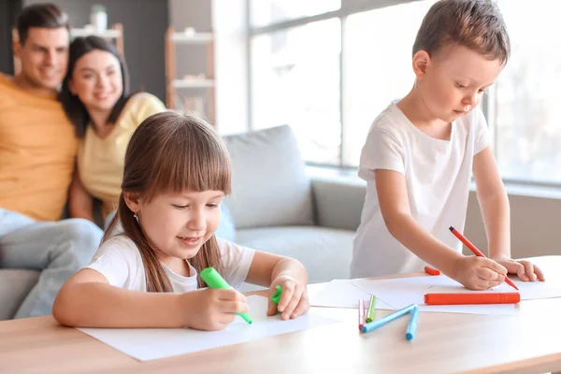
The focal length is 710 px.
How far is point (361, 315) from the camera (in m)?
1.072
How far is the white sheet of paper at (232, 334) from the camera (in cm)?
98.0
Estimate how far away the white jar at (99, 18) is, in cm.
626.6
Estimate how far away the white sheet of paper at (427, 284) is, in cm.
124.0
